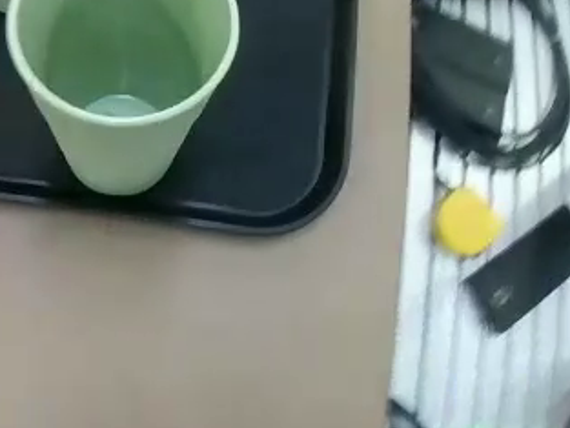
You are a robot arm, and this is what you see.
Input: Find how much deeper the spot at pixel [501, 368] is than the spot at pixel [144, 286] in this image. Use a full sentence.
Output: The depth of the spot at pixel [501, 368] exceeds that of the spot at pixel [144, 286] by 20.2 centimeters.
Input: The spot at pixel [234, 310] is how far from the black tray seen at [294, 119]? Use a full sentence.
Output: The black tray seen at [294, 119] and the spot at pixel [234, 310] are 12.7 centimeters apart.
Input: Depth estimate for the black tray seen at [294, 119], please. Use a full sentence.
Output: The black tray seen at [294, 119] lies at roughly 41.7 centimeters from the camera.
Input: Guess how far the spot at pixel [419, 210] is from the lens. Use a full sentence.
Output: The range from the camera to the spot at pixel [419, 210] is 58.8 centimeters.
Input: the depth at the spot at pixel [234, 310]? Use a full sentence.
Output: The range from the camera to the spot at pixel [234, 310] is 38.3 centimeters.
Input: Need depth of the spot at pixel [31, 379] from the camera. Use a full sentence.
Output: Relative to the camera, the spot at pixel [31, 379] sits at a depth of 34.5 centimeters.
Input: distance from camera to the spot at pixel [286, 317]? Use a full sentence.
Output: Judging by eye, the spot at pixel [286, 317] is 39.0 centimeters from the camera.
